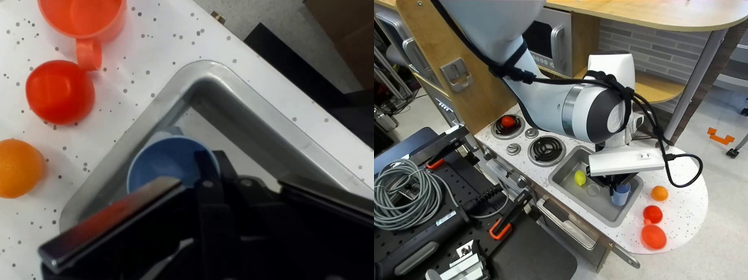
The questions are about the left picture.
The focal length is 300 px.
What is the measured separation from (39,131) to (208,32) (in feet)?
0.49

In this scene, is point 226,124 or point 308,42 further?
point 308,42

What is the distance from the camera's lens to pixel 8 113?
0.731 feet

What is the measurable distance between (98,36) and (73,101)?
1.87 inches

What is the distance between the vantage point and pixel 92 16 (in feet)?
0.72

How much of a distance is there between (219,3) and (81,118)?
0.73m

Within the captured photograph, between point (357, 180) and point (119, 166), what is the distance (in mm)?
177

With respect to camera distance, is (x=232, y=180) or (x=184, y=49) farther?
(x=184, y=49)

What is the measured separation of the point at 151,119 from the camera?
0.728 feet

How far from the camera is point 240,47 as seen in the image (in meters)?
0.23

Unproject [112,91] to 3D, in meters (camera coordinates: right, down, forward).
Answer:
(-0.057, -0.037, 0.225)

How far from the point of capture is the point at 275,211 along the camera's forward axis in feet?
0.35

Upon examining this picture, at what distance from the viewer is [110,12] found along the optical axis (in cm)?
21.9

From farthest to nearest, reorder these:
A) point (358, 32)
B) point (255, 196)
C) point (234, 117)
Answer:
point (358, 32), point (234, 117), point (255, 196)

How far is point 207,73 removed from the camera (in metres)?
0.22

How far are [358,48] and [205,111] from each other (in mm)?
671

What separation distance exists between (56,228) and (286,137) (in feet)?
0.62

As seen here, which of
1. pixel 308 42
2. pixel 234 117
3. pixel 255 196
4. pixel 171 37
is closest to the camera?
pixel 255 196

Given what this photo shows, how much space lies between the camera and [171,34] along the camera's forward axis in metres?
0.22

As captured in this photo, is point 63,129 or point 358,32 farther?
point 358,32

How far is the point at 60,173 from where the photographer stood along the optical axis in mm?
226

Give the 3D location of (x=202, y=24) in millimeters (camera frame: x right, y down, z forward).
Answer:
(11, -87, 224)

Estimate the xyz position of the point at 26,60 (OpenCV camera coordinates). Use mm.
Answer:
(-124, -62, 222)
